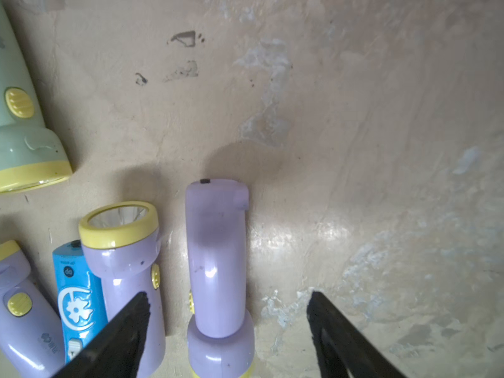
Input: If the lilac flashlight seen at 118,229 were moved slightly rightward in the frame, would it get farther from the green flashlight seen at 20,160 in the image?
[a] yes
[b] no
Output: [a]
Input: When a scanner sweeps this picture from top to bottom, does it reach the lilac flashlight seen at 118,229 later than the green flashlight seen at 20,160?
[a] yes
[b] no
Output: [a]
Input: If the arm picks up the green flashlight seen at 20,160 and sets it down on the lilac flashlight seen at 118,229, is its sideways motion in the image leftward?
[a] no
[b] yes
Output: [a]
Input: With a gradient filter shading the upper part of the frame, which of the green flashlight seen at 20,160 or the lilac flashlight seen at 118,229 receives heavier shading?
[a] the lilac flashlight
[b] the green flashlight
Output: [b]
